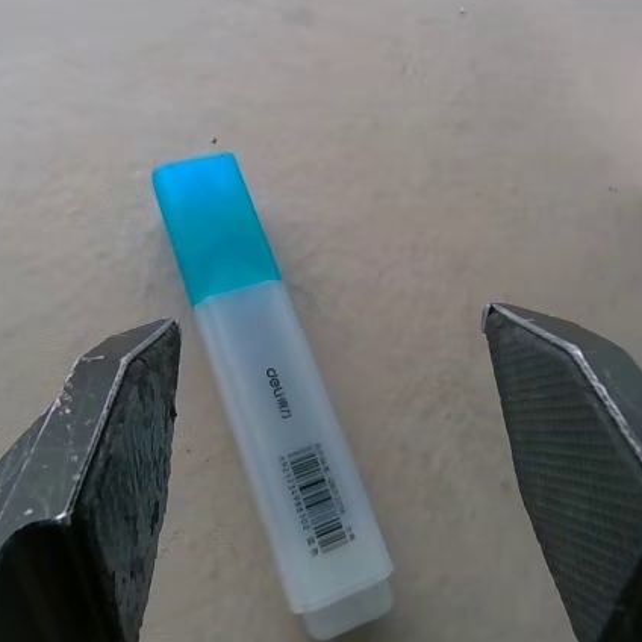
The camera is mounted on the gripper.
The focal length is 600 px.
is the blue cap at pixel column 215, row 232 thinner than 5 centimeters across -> Yes
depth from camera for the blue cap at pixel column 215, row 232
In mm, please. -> 139 millimeters
